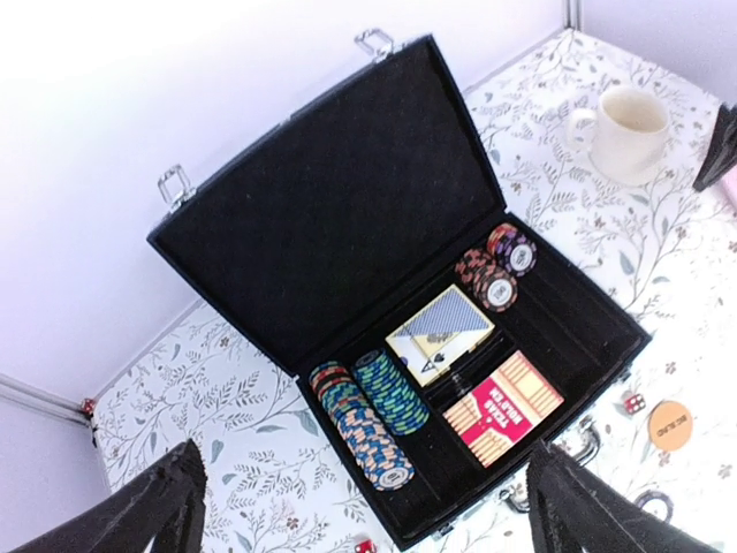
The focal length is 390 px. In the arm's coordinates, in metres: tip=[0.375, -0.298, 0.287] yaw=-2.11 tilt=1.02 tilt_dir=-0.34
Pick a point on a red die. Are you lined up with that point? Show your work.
Red die: pixel (636, 402)
Spot straight below the gripper: (458, 475)
Gap right in the picture: about 0.178 m
Gap up in the picture: about 0.041 m
Picture right, in the arm's axes = (cos(yaw), sin(yaw)) = (cos(-2.11), sin(-2.11)) = (-0.513, -0.858)
Picture up, in the arm's axes = (-sin(yaw), cos(yaw)) = (0.858, -0.513)
Move = gap right * picture right + gap up * picture up = 0.178 * (-0.513, -0.858) + 0.041 * (0.858, -0.513) = (-0.056, -0.174) m
Target = tip + move = (0.375, -0.298) + (-0.056, -0.174) = (0.319, -0.472) m
Distance to move = sqrt((-0.056)^2 + (-0.174)^2) = 0.183 m
Lined up (within 0.02 m)? 0.183 >= 0.02, so no
